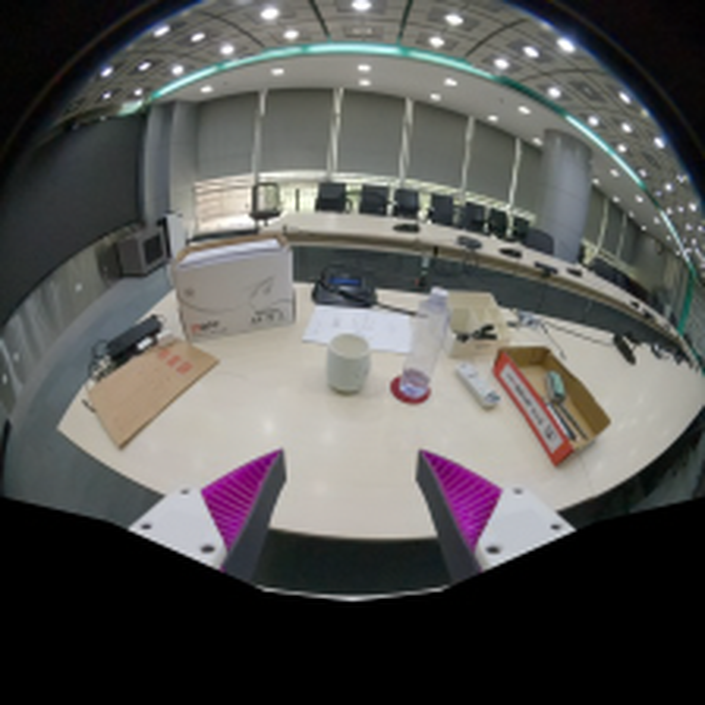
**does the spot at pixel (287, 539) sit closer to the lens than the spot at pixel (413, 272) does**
Yes

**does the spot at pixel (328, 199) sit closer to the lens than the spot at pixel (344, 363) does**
No

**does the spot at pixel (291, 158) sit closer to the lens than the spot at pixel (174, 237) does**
No

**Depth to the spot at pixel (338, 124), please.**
Approximately 3.72 meters

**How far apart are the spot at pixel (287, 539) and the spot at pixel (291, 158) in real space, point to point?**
Approximately 5.38 meters

